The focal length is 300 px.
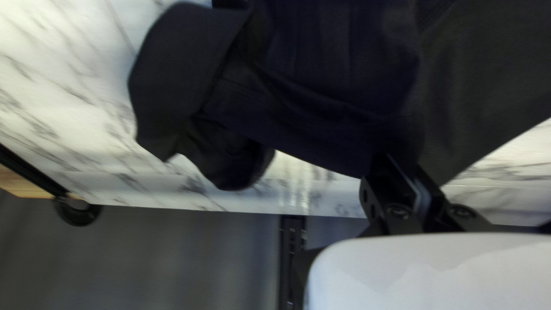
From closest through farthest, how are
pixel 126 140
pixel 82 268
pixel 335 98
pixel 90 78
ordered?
1. pixel 335 98
2. pixel 90 78
3. pixel 126 140
4. pixel 82 268

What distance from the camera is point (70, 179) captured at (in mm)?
557

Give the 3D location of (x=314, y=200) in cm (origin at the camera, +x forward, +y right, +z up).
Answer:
(55.9, 8.9, -8.0)

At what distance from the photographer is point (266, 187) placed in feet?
1.718

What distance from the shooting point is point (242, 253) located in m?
0.602

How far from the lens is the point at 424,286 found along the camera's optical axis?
65mm

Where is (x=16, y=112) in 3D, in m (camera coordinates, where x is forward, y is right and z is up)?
(0.377, -0.312, 0.056)

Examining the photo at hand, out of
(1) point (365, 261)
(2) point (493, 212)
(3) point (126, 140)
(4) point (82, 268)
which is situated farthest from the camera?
(4) point (82, 268)

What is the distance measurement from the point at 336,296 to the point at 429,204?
0.254 ft

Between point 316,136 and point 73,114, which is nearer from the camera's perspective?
point 316,136

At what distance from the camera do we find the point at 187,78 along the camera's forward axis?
0.682 ft

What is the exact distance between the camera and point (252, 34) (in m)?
0.189

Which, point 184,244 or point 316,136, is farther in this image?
point 184,244

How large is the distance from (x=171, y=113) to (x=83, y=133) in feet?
0.859

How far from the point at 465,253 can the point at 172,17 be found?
20.9cm

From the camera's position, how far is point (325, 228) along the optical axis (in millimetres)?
609

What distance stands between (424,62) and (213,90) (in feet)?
0.426

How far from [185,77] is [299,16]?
8.6cm

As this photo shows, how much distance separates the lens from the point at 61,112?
37.2 centimetres

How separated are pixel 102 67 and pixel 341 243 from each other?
1.015ft

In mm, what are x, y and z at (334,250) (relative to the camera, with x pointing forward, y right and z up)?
(75, 17, -23)

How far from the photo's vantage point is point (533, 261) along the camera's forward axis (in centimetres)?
6.9

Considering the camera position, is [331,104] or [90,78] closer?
[331,104]
